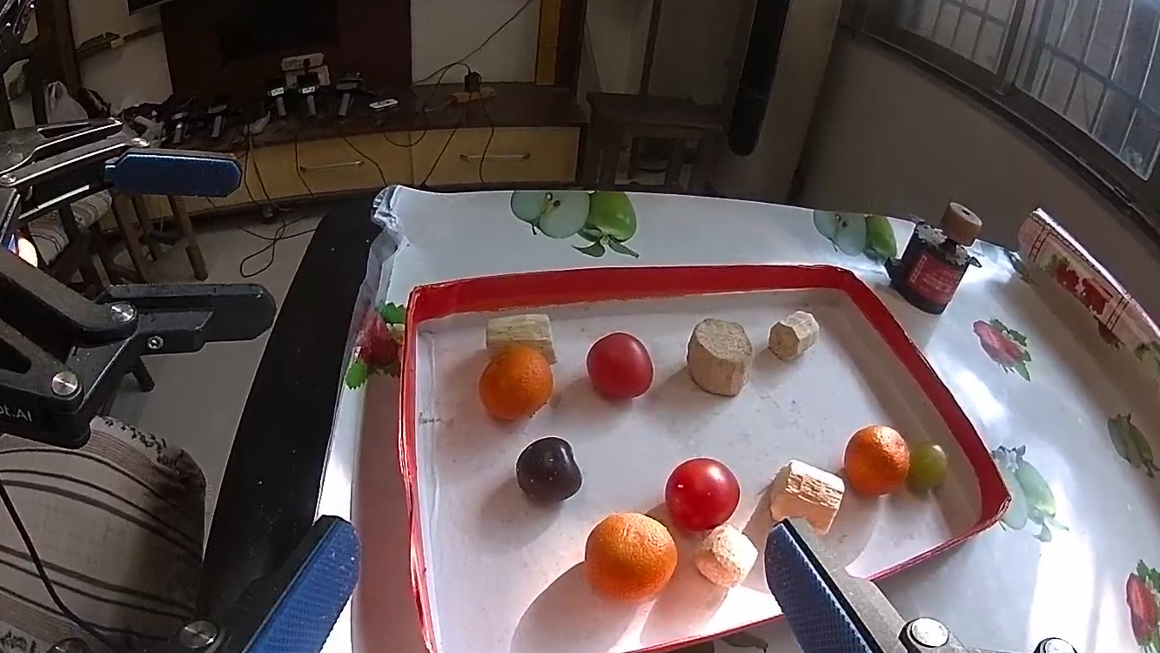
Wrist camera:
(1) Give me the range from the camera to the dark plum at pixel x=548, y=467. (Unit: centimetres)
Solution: about 21.8 cm
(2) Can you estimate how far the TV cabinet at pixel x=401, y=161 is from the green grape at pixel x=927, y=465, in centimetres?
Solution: about 176.6 cm
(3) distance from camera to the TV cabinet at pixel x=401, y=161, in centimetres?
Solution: about 165.4 cm
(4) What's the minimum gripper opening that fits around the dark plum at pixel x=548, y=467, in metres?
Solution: about 0.026 m
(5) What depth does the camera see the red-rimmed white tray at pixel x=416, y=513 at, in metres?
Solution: about 0.200 m
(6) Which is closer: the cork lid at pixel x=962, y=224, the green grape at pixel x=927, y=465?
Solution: the green grape
